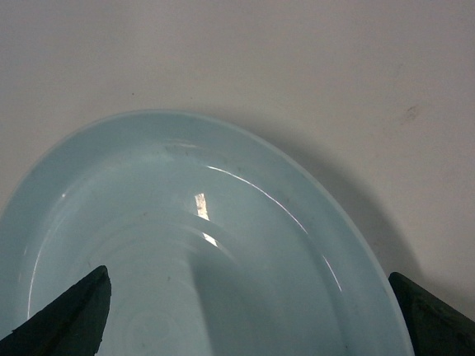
Q1. How much reach is still needed along the approach axis to get level with the tray? Report lengths in millimetres.
A1. About 20 mm

Q2. Does the tray lie on the left-hand or right-hand side of the gripper?
A2. Left

